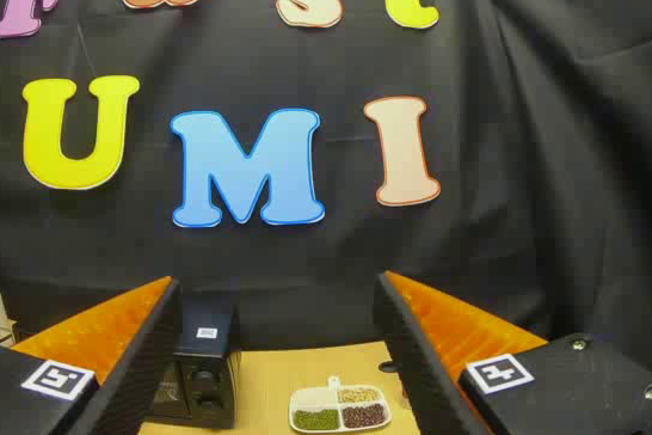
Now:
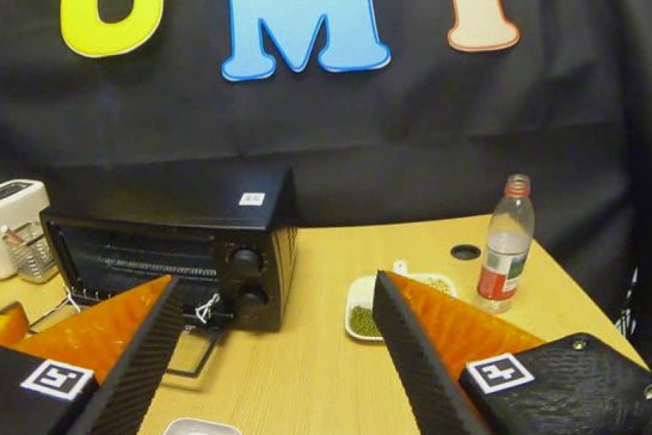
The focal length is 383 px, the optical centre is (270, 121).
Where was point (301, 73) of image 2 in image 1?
[244, 225]
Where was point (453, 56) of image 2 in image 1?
[380, 210]
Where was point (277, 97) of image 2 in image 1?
[222, 243]
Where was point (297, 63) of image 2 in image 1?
[241, 217]
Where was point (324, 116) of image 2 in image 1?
[264, 261]
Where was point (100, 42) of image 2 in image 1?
[61, 175]
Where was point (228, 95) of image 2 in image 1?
[177, 238]
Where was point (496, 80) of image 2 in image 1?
[418, 227]
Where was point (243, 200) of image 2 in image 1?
[198, 333]
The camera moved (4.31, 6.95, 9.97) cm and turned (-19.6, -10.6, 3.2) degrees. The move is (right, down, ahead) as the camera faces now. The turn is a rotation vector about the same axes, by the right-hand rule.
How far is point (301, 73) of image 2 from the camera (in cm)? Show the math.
In image 1: (244, 225)
Lens distortion: too large to triangulate
Estimated depth ≈ 73.0 cm
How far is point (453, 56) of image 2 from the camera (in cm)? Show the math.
In image 1: (380, 210)
Lens distortion: too large to triangulate
Estimated depth ≈ 67.8 cm
